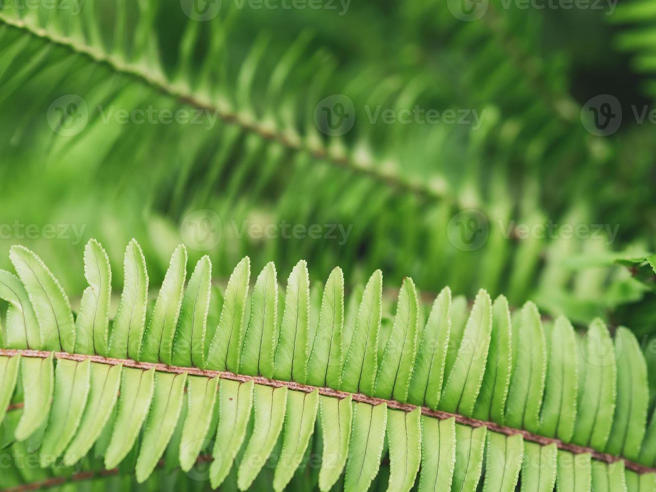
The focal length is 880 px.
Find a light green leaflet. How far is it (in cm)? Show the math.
Location: (629, 397)
Opposite edges: (628, 458), (630, 331)
Apparent span = sqrt((630 - 628)^2 + (458 - 331)^2) = 127 px
True span ≈ 3.4 cm
Distance from the camera = focal length * true span / apparent span = 880 * 3.4 / 127 = 23.6 cm
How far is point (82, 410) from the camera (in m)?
0.212
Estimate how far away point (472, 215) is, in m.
0.298
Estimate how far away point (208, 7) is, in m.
0.319
